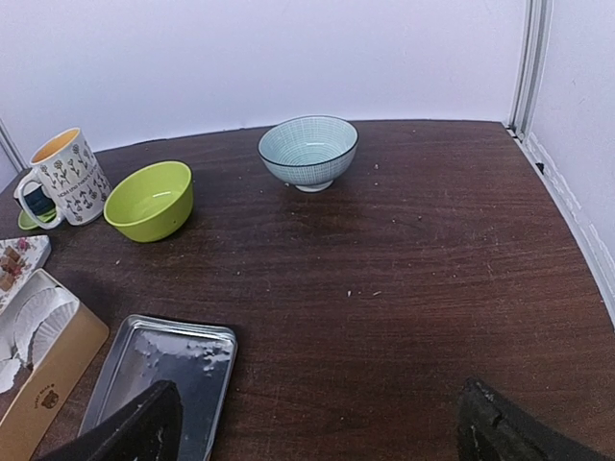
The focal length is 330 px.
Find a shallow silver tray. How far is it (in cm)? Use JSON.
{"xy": [152, 350], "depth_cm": 24.8}
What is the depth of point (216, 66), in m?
0.473
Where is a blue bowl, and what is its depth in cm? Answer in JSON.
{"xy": [306, 151], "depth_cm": 39.3}
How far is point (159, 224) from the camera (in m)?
0.312
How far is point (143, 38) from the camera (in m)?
0.437
